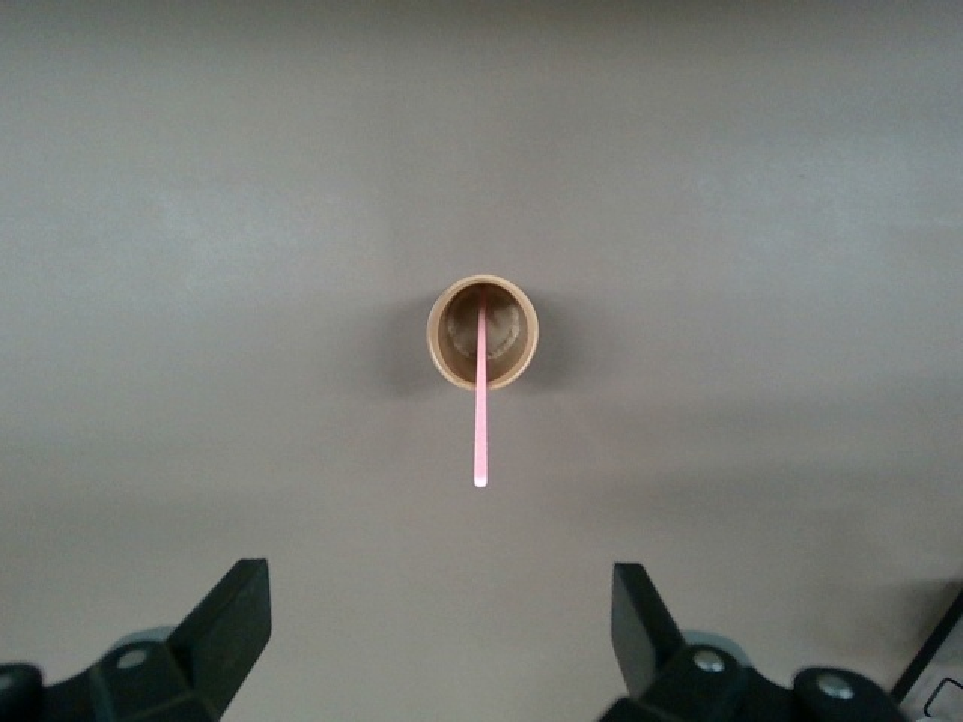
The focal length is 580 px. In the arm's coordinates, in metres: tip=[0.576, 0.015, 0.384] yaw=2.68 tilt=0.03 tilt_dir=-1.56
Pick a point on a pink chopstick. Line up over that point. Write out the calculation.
Pink chopstick: pixel (483, 390)
Going straight down, the gripper lands at: (476, 391)
Offset right in the image ≈ 0.009 m
Offset up in the image ≈ 0.019 m
Image right, in the arm's axes = (cos(yaw), sin(yaw)) = (cos(2.68), sin(2.68)) = (-0.895, 0.445)
Image up, in the arm's axes = (-sin(yaw), cos(yaw)) = (-0.445, -0.895)
Move = offset right * image right + offset up * image up = 0.009 * (-0.895, 0.445) + 0.019 * (-0.445, -0.895) = (-0.017, -0.013) m
Goal = tip + move = (0.576, 0.015) + (-0.017, -0.013) = (0.559, 0.002) m
Length of the move = sqrt((-0.017)^2 + (-0.013)^2) = 0.021 m
Lined up already (within 0.02 m)? 0.021 >= 0.02, so no
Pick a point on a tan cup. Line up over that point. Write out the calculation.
Tan cup: pixel (519, 352)
Going straight down, the gripper lands at: (476, 391)
Offset right in the image ≈ 0.037 m
Offset up in the image ≈ 0.043 m
Image right, in the arm's axes = (cos(yaw), sin(yaw)) = (cos(2.68), sin(2.68)) = (-0.895, 0.445)
Image up, in the arm's axes = (-sin(yaw), cos(yaw)) = (-0.445, -0.895)
Move = offset right * image right + offset up * image up = 0.037 * (-0.895, 0.445) + 0.043 * (-0.445, -0.895) = (-0.052, -0.022) m
Goal = tip + move = (0.576, 0.015) + (-0.052, -0.022) = (0.524, -0.007) m
Length of the move = sqrt((-0.052)^2 + (-0.022)^2) = 0.056 m
Lined up already (within 0.02 m)? 0.056 >= 0.02, so no
